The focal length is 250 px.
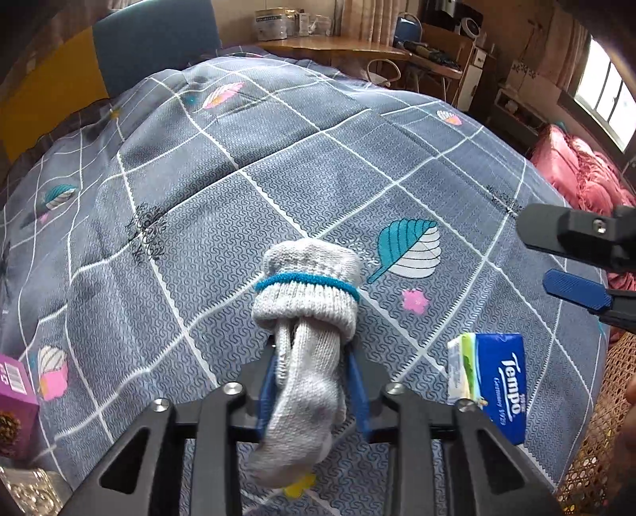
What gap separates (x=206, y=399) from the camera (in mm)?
70

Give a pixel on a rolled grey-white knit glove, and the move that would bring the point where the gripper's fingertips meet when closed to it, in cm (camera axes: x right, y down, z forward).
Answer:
[307, 316], offset (-0.2, -1.8, -3.0)

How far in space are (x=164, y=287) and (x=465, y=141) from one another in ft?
1.342

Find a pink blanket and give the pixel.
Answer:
[584,175]

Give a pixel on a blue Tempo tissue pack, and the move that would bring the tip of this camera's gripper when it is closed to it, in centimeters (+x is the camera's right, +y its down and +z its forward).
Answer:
(497, 382), offset (10.3, 2.4, -3.4)

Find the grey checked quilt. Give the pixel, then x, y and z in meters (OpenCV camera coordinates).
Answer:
(278,167), at (-0.032, -0.101, 0.208)

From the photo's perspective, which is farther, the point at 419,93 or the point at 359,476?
the point at 419,93

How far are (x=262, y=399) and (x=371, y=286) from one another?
0.104 meters

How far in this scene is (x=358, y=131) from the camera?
241 mm

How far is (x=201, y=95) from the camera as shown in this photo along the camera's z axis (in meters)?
0.254

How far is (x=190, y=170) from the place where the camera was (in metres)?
0.202

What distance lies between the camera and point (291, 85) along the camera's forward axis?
0.883 feet

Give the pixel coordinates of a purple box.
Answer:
(15, 401)

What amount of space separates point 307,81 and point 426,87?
1633mm

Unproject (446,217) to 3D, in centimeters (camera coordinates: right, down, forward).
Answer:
(12.0, -5.3, 19.0)

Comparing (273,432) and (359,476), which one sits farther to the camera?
(359,476)

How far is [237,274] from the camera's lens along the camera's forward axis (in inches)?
6.22

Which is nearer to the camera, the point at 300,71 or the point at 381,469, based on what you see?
the point at 381,469

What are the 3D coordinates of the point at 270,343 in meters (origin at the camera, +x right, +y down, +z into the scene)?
(-0.020, 0.031, 0.110)

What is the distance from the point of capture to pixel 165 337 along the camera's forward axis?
133mm

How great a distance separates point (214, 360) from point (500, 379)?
16.6cm

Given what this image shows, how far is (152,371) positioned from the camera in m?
0.121
